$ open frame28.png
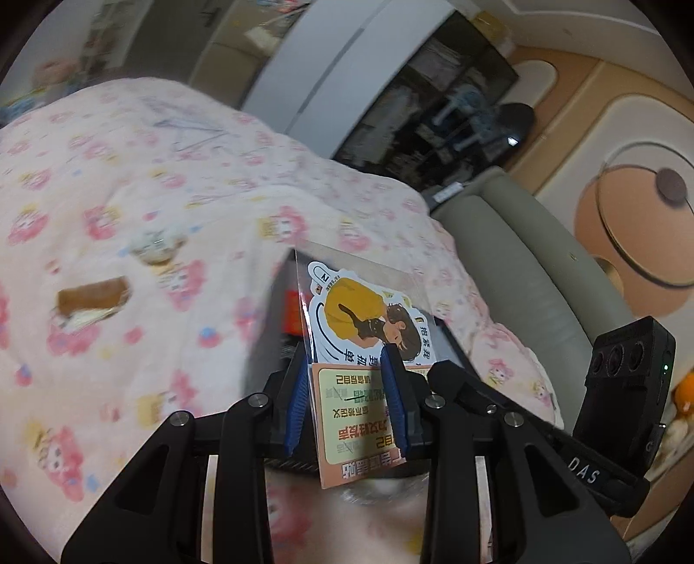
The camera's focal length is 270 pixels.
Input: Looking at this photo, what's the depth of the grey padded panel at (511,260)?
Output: 101.5 centimeters
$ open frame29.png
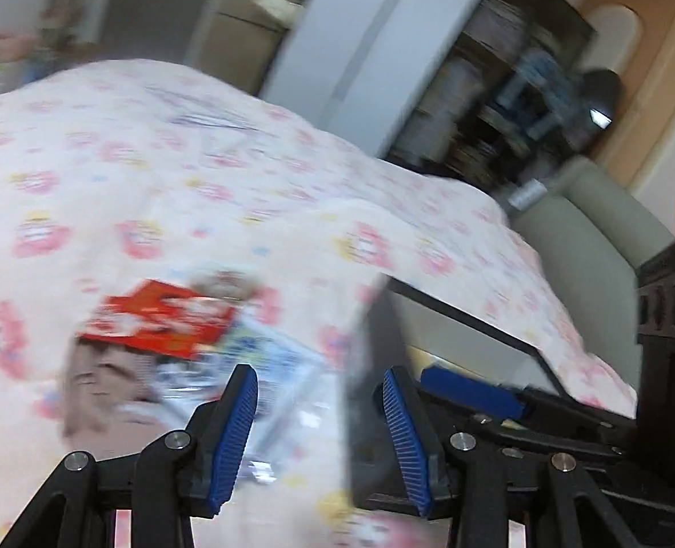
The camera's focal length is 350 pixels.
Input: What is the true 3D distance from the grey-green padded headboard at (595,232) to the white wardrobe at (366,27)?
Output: 144.1 centimeters
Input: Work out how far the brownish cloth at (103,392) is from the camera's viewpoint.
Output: 27.8 centimeters
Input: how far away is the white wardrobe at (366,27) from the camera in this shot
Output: 150.1 centimeters
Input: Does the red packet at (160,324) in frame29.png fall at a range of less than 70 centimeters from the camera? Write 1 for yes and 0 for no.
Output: 1
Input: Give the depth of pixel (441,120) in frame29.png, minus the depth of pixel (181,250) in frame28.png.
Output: 143.4 centimeters
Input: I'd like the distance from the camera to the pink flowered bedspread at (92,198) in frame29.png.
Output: 41.8 centimeters
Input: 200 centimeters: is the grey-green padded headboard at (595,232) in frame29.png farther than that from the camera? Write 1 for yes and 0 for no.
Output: 0
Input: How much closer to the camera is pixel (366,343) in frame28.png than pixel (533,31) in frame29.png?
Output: 127.4 centimeters
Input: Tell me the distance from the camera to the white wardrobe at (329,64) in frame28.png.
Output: 127.1 centimeters
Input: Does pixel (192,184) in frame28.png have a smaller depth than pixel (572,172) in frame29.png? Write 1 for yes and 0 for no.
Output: 1
